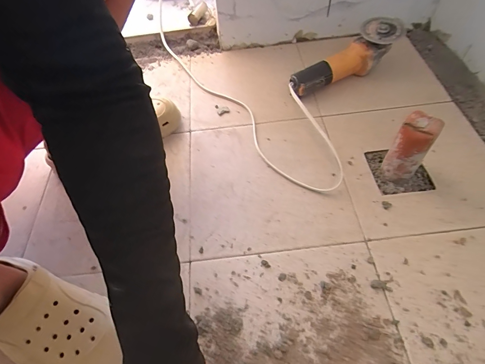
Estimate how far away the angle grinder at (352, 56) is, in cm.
68.1
